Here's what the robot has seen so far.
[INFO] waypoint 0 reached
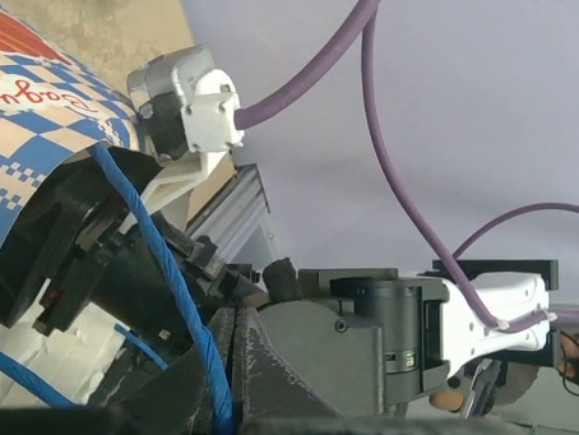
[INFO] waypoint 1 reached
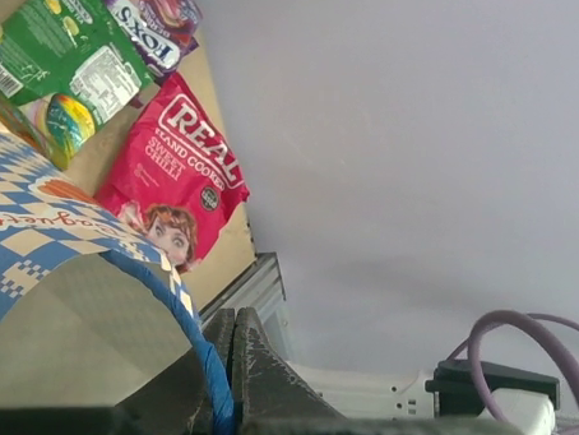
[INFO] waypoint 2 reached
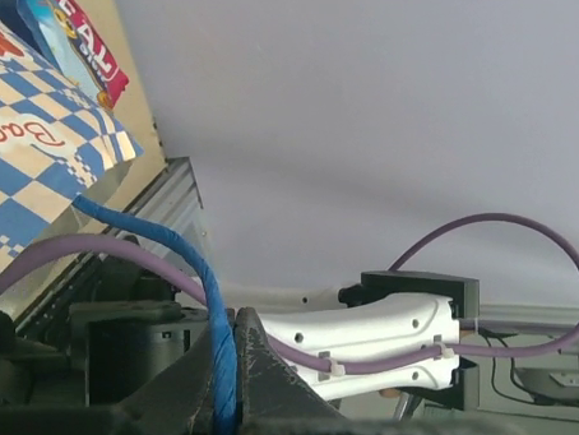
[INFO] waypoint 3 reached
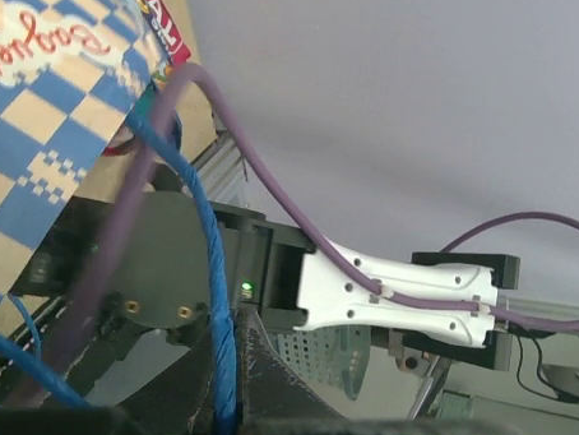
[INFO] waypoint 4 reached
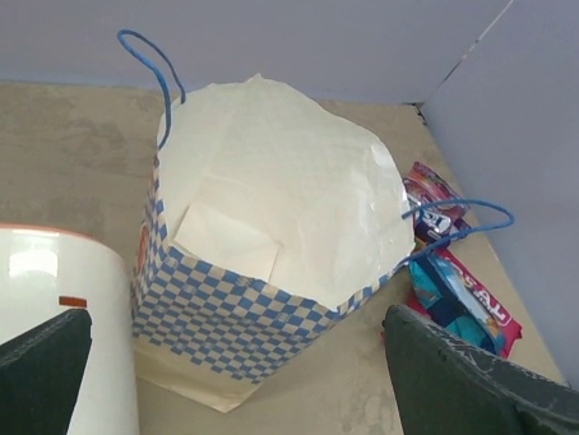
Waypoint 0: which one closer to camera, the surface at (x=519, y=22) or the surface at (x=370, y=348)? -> The surface at (x=370, y=348).
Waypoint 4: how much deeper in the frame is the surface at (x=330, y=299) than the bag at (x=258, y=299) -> 18.8 cm.
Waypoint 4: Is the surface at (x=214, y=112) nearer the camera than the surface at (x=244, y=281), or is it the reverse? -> The surface at (x=244, y=281).
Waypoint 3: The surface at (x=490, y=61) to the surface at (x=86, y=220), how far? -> 58.8 cm.
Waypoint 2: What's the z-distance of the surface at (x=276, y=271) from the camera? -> 91.0 cm.
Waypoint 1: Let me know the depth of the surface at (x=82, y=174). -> 55.6 cm.
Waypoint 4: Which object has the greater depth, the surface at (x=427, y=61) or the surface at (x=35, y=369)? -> The surface at (x=427, y=61).
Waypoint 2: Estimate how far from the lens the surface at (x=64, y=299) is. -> 54.7 cm.
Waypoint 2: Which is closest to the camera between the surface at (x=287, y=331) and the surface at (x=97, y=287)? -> The surface at (x=287, y=331).
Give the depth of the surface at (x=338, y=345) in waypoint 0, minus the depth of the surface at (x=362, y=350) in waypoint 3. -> -90.6 cm.
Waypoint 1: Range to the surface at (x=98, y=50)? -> 50.5 cm.
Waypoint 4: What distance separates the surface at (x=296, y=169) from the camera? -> 63.1 cm.
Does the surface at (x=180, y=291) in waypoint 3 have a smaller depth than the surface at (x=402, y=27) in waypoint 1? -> Yep.
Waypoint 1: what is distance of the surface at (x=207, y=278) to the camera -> 76.2 cm.
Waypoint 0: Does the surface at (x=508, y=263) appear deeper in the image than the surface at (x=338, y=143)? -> Nope.
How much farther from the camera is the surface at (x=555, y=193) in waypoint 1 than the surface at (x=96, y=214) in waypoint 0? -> 47.8 cm.
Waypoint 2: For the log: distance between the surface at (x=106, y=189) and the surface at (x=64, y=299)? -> 15.3 cm.
